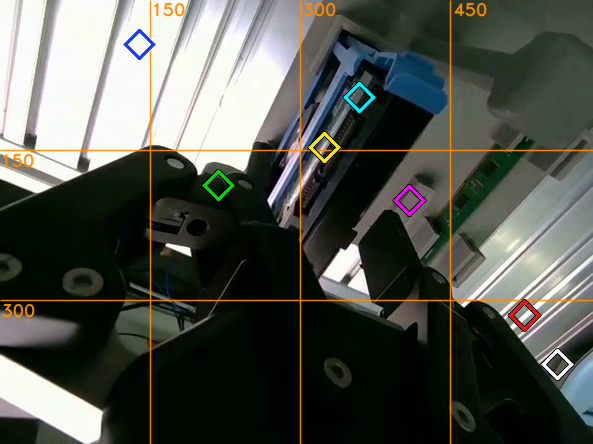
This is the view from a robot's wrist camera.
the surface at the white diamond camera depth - 38.9 centimetres
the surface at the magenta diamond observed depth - 27.7 centimetres
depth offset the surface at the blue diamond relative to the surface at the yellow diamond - 11.9 centimetres
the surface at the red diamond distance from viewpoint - 35.7 centimetres
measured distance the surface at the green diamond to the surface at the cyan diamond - 5.0 centimetres
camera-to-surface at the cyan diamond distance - 10.7 centimetres
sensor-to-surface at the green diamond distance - 11.5 centimetres
